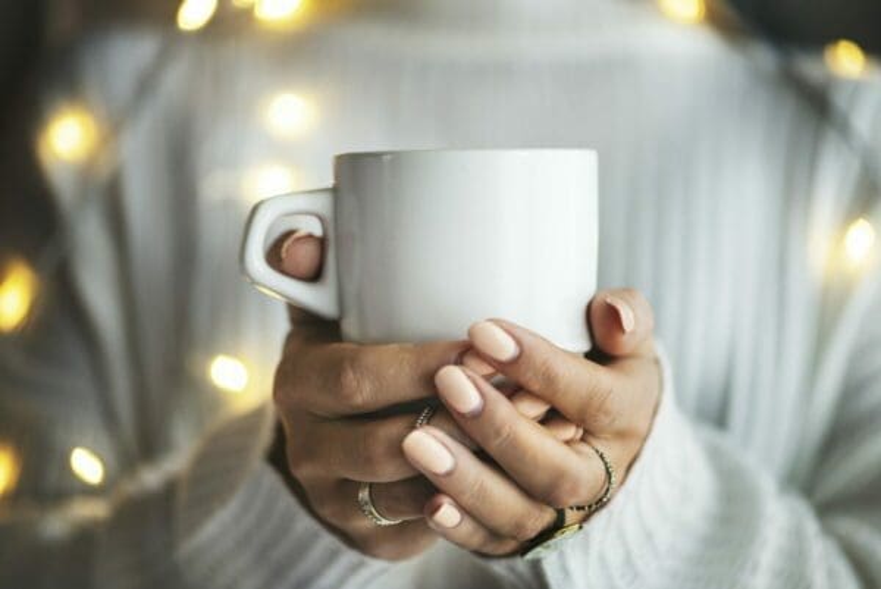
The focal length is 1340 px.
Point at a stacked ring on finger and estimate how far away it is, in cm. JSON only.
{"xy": [605, 489], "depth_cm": 45.7}
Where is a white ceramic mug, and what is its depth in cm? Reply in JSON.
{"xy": [442, 243], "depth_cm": 41.1}
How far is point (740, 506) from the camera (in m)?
0.54
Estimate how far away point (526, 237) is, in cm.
41.3
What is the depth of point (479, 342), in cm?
40.5
